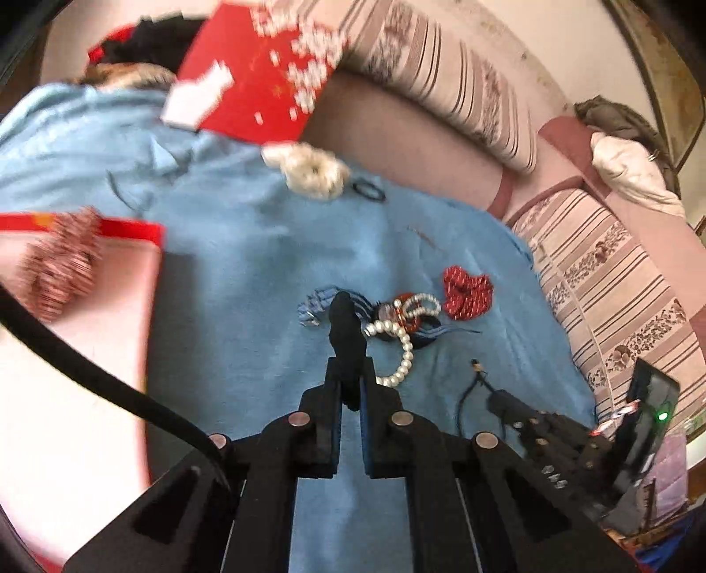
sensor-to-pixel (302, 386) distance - 19.4 centimeters
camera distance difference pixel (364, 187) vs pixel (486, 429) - 17.1 centimeters
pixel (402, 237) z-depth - 38.8 centimeters
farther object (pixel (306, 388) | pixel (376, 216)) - pixel (376, 216)
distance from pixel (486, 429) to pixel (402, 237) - 28.3 centimeters
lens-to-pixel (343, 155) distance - 49.7 centimeters
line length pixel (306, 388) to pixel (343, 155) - 46.6 centimeters
